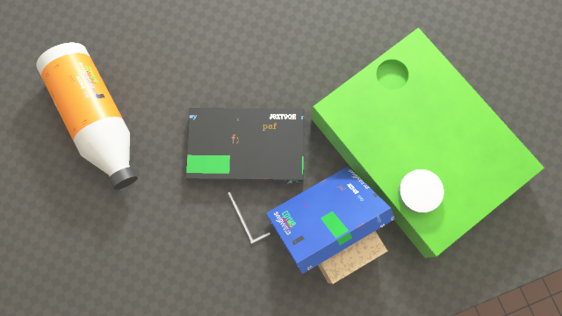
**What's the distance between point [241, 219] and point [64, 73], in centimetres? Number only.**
26.8

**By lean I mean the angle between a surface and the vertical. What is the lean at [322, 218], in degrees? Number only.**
42

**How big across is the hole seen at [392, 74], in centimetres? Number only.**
3.8

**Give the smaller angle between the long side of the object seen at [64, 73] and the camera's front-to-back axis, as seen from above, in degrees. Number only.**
27

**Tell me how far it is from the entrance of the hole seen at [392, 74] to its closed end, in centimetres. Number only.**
1.2

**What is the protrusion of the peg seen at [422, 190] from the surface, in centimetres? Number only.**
1.3

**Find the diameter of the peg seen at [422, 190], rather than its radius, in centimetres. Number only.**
4.8

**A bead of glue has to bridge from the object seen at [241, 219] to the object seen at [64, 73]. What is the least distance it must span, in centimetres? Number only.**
10.7

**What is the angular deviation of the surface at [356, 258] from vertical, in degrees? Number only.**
90

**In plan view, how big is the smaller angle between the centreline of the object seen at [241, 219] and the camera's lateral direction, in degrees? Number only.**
64

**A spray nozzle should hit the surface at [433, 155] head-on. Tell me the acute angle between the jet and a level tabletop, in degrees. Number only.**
90

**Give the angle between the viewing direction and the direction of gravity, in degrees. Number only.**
12

